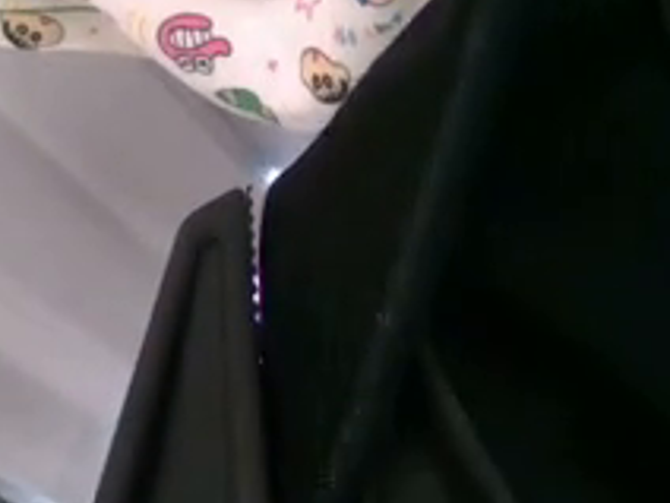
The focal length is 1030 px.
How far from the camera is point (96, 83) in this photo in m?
1.256

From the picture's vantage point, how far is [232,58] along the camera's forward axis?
750 mm

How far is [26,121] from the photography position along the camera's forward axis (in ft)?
3.953

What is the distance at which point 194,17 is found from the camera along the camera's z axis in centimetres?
73.8

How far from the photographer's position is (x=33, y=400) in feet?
4.551

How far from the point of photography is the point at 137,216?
138.3 centimetres

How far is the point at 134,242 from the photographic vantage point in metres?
1.412

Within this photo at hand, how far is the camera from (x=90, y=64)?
1.236 meters
